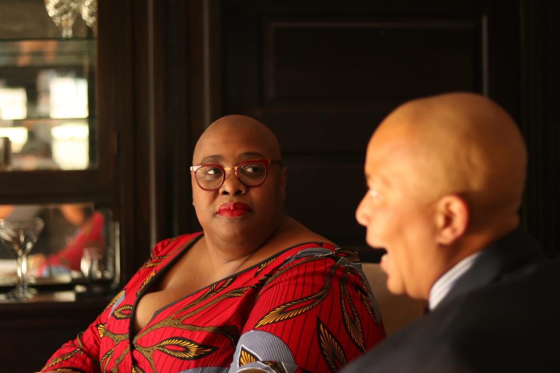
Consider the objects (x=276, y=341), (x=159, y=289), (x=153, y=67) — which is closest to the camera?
(x=276, y=341)

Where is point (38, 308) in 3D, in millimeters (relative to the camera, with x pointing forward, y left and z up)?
(2230, 848, -430)

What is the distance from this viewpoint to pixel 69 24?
96.4 inches

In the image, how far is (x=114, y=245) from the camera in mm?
2467

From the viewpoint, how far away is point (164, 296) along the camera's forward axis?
5.24 feet

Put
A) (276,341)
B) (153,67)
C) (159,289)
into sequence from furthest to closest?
(153,67)
(159,289)
(276,341)

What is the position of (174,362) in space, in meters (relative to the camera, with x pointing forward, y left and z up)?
(1.35, 0.23, -0.38)

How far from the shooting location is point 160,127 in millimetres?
2301

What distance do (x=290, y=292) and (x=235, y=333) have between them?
171 millimetres

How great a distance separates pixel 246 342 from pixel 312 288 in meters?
0.17

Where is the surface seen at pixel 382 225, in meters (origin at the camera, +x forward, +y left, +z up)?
(0.70, -0.11, -0.04)

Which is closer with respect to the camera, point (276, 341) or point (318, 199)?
point (276, 341)

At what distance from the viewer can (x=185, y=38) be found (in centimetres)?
230

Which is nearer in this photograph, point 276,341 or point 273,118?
point 276,341

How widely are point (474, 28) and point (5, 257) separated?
2.04 m

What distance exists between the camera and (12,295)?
2324 millimetres

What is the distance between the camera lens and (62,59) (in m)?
2.44

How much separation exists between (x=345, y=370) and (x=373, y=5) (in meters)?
1.96

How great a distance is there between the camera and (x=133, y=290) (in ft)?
5.62

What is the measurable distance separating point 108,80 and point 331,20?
2.80 ft

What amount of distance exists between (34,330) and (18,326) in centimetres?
5

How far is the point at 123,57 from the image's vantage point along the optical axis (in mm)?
2324
